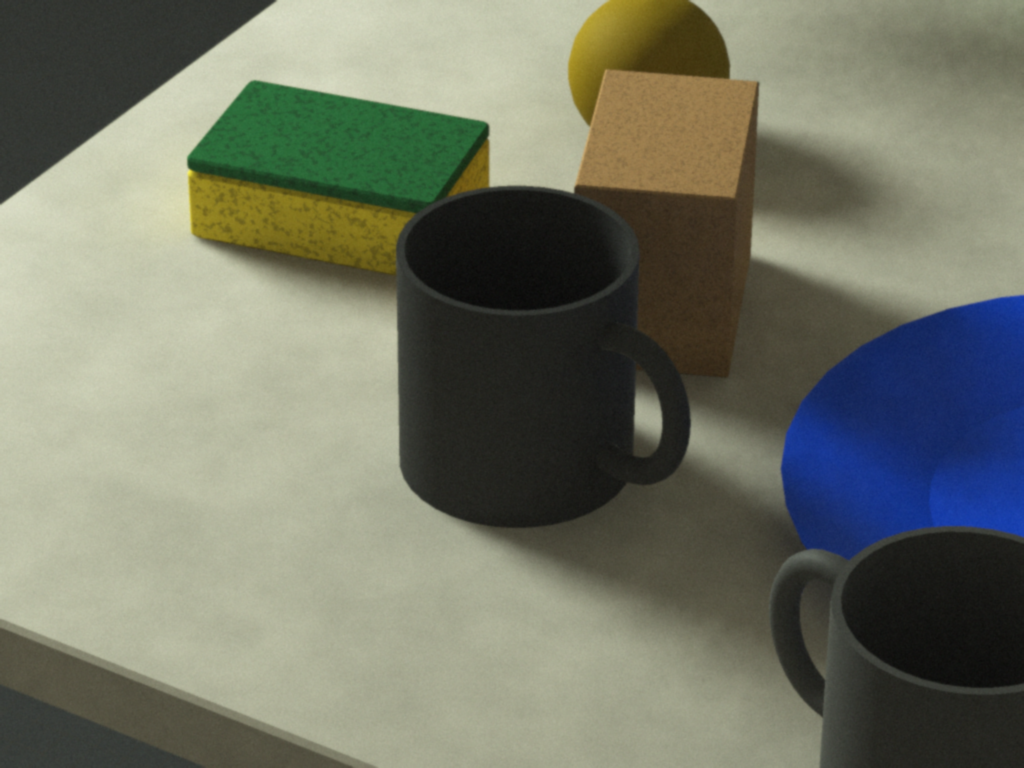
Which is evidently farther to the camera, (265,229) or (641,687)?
(265,229)

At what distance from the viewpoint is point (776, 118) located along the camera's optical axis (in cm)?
152.3

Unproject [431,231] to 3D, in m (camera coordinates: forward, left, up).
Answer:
(1.294, 0.029, 0.055)

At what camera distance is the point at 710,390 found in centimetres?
135.6

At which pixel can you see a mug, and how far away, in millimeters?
(921, 630), 1153 millimeters

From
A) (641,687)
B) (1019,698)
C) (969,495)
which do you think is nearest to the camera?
(1019,698)

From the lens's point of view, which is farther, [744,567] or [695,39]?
[695,39]

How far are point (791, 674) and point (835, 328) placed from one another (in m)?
0.25

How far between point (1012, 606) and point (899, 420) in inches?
7.46

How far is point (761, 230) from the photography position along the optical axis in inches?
57.07

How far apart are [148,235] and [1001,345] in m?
0.34

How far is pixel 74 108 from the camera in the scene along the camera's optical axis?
3410 millimetres

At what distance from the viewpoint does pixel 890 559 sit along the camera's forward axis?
3.711ft

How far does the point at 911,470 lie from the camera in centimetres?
130.3

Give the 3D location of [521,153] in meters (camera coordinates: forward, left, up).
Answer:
(1.499, -0.004, 0.095)

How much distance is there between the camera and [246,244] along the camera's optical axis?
1.43m

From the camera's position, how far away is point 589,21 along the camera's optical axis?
1.48 meters

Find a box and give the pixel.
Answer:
(680, 202)

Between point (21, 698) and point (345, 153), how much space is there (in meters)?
1.34
